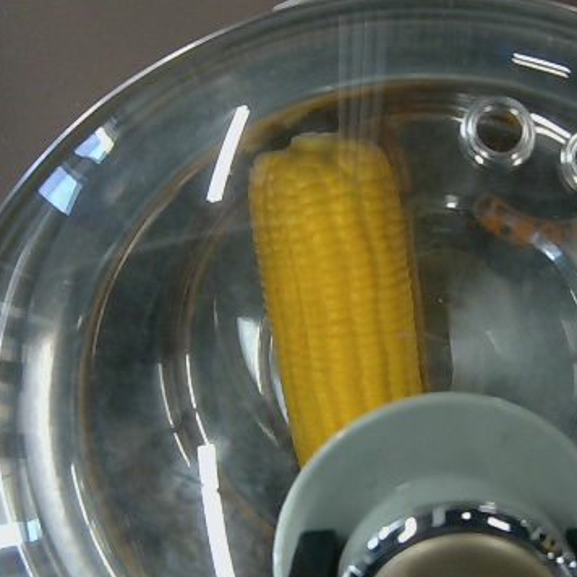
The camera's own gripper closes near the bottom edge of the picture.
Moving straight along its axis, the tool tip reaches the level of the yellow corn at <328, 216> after 75 mm.
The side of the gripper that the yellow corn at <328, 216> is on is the left.
